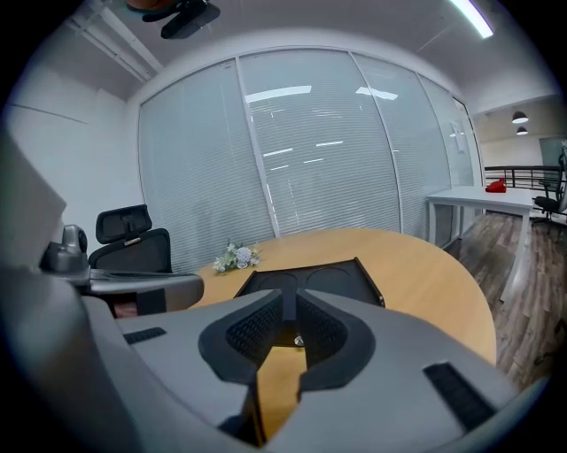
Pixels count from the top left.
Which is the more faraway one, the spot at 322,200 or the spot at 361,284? the spot at 322,200
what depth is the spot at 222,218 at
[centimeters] about 87.7 centimetres
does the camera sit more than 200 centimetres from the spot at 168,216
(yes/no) no
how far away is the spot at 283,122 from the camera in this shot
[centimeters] about 78.2 centimetres
